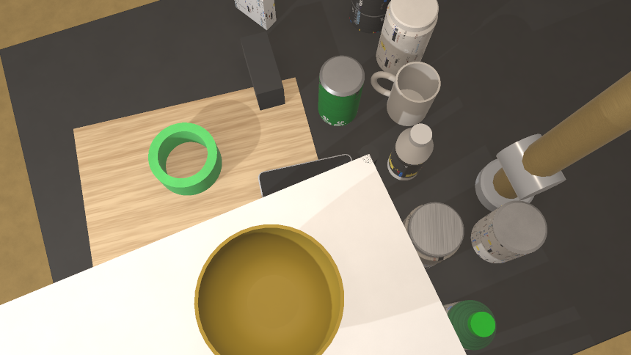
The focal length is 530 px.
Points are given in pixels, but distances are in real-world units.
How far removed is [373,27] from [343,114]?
18.2cm

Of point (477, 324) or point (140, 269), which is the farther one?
point (477, 324)

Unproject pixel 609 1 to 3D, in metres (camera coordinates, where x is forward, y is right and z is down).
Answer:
(0.944, 0.525, -0.314)

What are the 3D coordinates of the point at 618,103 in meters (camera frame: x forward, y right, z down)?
(0.537, 0.308, -0.076)

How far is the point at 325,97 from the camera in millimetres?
782

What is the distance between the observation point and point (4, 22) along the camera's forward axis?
198.9cm

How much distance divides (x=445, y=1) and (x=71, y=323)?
0.79 metres

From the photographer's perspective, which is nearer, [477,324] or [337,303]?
[337,303]

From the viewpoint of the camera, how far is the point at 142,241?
811 mm

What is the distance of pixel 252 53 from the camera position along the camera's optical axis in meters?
0.84

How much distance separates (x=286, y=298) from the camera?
18.74 inches

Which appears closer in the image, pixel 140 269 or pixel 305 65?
pixel 140 269

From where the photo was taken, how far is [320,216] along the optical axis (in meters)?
0.50

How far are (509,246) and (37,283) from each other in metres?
1.57

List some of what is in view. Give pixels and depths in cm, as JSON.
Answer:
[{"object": "can", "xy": [509, 232], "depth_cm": 71.2}, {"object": "bottle", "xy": [411, 152], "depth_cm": 74.1}, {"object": "mug", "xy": [414, 87], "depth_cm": 87.6}, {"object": "bowl", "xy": [269, 297], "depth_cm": 47.6}]

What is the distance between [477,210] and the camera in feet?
2.73

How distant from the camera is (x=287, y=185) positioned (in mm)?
831

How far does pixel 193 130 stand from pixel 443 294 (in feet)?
1.50
